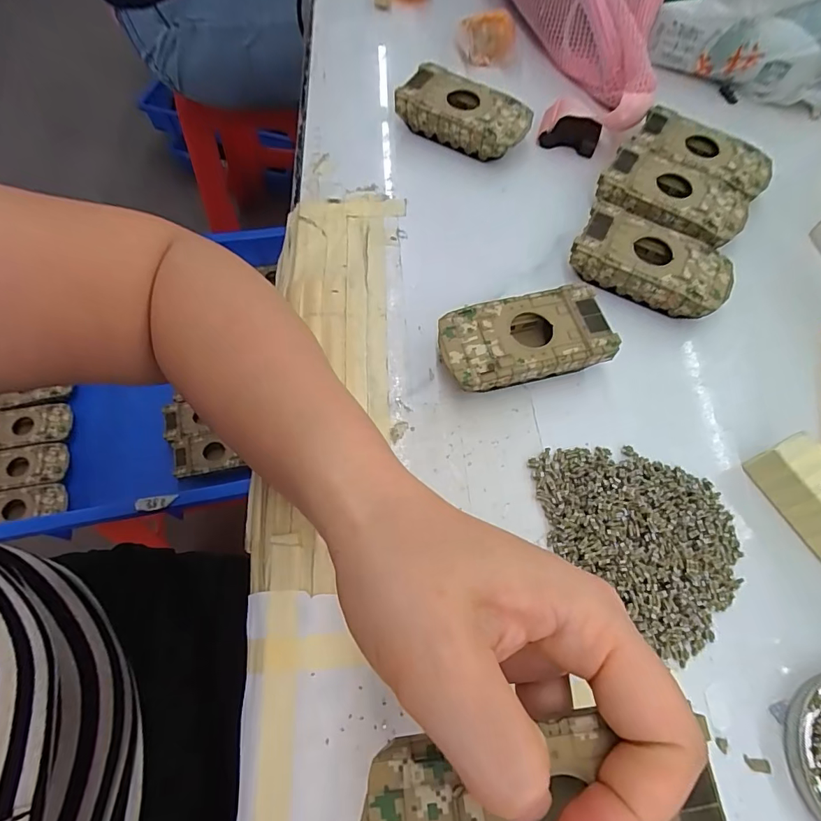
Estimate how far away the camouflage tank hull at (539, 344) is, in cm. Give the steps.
Opposite edges: (439, 358), (607, 322)
Physical span ≈ 10.2 cm
Span in pixels = √((607 − 439)² + (358 − 322)²) = 172 px
Focal length ≈ 460 px
Depth = focal length × physical span / span in pixels = 460 × 10.2 / 172 = 27.3 cm
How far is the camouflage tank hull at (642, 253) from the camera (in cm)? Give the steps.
Opposite edges: (575, 236), (728, 299)
Physical span ≈ 10.7 cm
Span in pixels = √((728 − 575)² + (299 − 236)²) = 165 px
Depth = focal length × physical span / span in pixels = 460 × 10.7 / 165 = 29.8 cm
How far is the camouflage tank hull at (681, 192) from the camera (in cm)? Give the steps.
Opposite edges: (608, 166), (745, 224)
Physical span ≈ 10.4 cm
Span in pixels = √((745 − 608)² + (224 − 166)²) = 149 px
Depth = focal length × physical span / span in pixels = 460 × 10.4 / 149 = 32.1 cm
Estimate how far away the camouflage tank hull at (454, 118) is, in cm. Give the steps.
Opposite edges: (397, 87), (523, 139)
Physical span ≈ 10.3 cm
Span in pixels = √((523 − 397)² + (139 − 87)²) = 136 px
Depth = focal length × physical span / span in pixels = 460 × 10.3 / 136 = 34.8 cm
